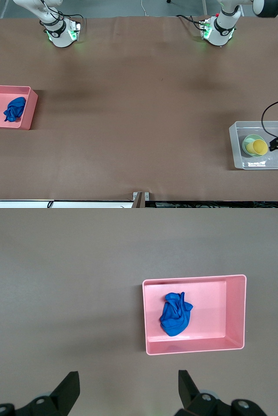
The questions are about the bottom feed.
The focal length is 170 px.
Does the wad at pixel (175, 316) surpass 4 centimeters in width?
Yes
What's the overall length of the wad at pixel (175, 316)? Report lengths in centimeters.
16.0 centimeters
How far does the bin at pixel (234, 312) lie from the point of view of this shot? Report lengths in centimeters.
58.1 centimeters
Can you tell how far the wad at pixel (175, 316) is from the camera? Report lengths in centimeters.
58.2 centimeters
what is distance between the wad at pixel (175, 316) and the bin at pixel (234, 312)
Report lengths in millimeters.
207 millimeters
